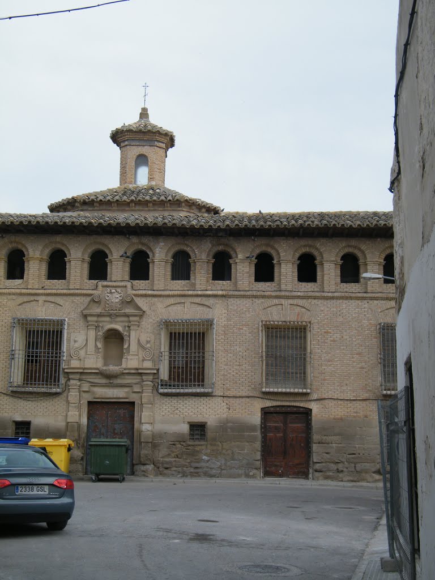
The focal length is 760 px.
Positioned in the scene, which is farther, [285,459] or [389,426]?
[285,459]

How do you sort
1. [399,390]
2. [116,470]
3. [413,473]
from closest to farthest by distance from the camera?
[413,473], [399,390], [116,470]

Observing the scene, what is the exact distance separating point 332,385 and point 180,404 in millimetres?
4810

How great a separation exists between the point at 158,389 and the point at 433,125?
1846 centimetres

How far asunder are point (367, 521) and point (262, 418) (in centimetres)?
975

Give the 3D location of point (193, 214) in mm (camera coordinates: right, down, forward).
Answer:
(-842, -2644, 26594)

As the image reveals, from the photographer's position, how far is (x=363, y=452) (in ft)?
77.2

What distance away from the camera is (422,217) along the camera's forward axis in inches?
286

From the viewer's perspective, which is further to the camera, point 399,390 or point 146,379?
point 146,379

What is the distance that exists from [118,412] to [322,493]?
7369 millimetres

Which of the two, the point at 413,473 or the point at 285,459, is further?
the point at 285,459

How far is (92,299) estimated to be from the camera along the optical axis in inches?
965

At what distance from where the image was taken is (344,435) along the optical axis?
931 inches

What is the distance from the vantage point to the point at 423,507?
6738mm

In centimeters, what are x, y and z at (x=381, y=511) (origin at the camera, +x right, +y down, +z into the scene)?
(349, 472, 1620)

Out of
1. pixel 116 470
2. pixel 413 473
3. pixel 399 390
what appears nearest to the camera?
pixel 413 473

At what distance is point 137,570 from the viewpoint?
870cm

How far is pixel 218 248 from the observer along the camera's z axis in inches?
981

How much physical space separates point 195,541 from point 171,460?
42.9 feet

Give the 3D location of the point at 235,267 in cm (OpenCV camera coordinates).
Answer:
(58, -75, 2480)

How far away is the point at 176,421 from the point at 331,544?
1298 centimetres

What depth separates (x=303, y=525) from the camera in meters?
13.3

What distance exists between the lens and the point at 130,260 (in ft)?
81.8
